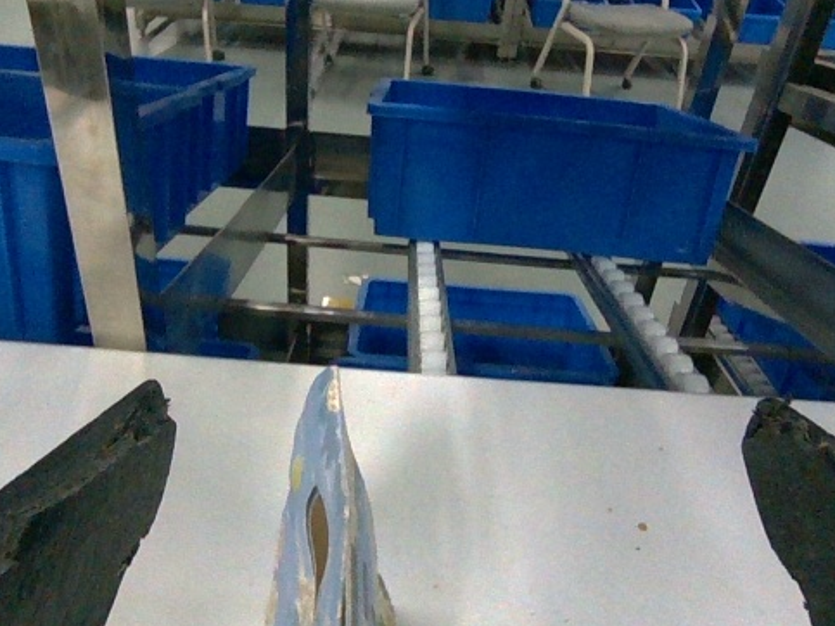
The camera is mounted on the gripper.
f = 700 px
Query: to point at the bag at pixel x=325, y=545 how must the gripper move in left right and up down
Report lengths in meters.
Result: left by 0.032 meters, down by 0.109 meters
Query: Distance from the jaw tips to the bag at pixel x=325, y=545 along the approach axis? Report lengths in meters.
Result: around 0.058 meters
